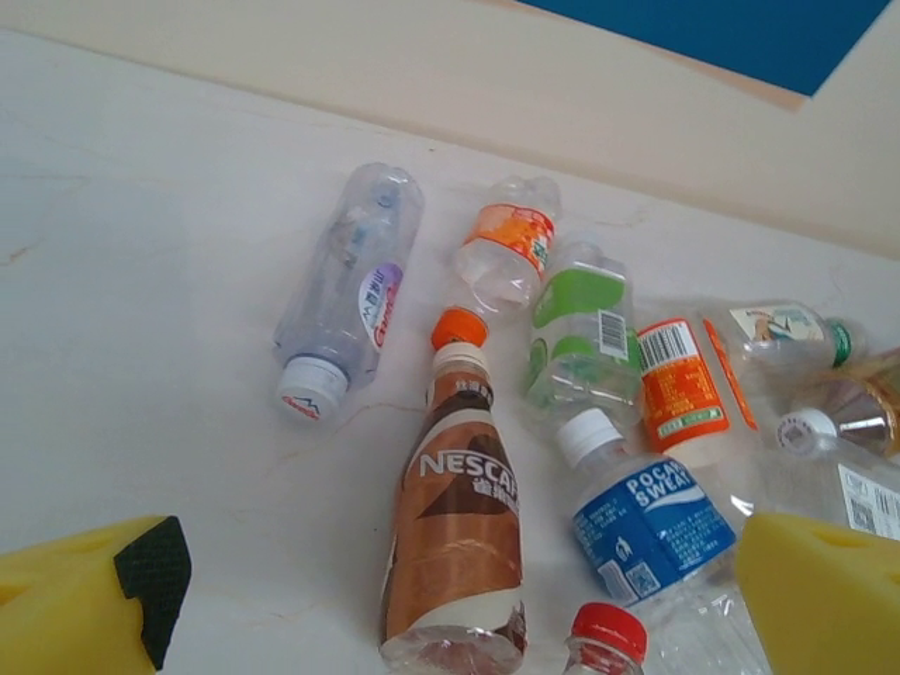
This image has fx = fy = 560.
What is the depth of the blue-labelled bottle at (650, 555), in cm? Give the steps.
True span ~ 6.3 cm
Opposite edges: (600, 584), (721, 516)
Span in pixels = sqrt((721 - 600)**2 + (584 - 516)**2) = 139 px
Distance from the camera = focal length * true span / span in pixels = 560 * 6.3 / 139 = 25.4 cm
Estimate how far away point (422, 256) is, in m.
0.396
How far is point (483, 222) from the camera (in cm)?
36.8
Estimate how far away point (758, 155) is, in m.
0.530
